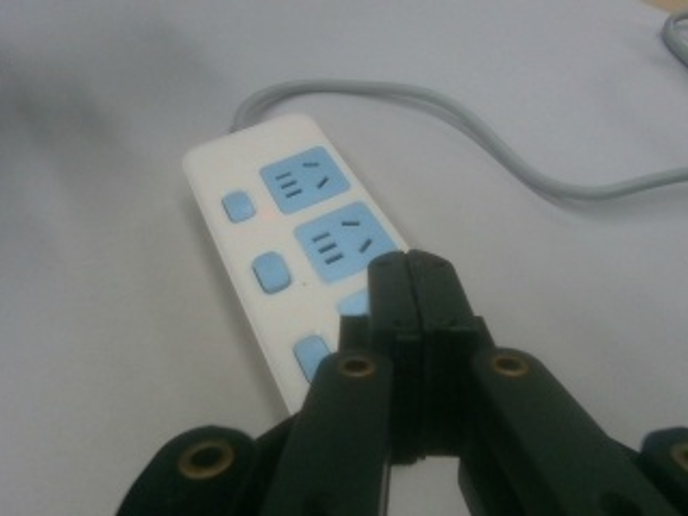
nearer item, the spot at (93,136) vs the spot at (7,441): spot at (7,441)
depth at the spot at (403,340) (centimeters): 8
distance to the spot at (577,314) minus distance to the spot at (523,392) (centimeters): 14
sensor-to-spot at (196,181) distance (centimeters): 22
